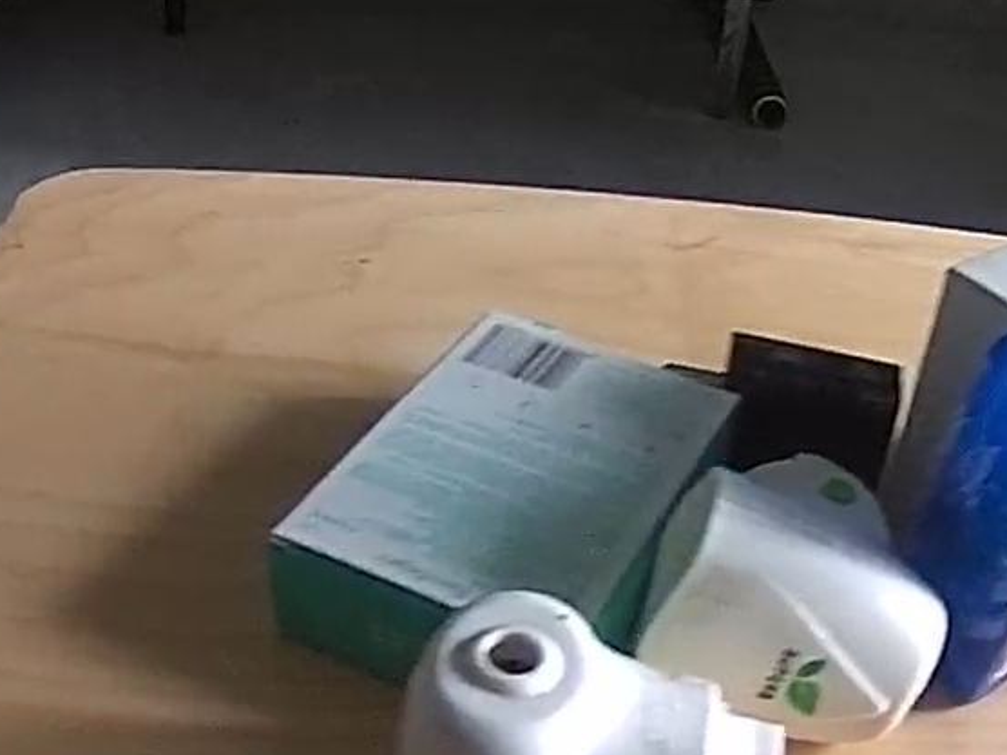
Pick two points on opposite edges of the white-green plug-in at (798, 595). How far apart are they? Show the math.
Actual span ≈ 6.0 cm
Edge pixels: (663, 528), (935, 664)
Span in pixels = sqrt((935 - 663)^2 + (664 - 528)^2) = 304 px
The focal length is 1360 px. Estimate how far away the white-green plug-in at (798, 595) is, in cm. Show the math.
Depth = focal length * actual span / span in pixels = 1360 * 6.0 / 304 = 26.8 cm
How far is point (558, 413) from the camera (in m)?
0.307
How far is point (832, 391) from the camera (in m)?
0.321
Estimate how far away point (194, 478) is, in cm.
32.3
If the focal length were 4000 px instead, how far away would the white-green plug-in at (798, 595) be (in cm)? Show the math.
Depth = focal length * actual span / span in pixels = 4000 * 6.0 / 304 = 78.9 cm
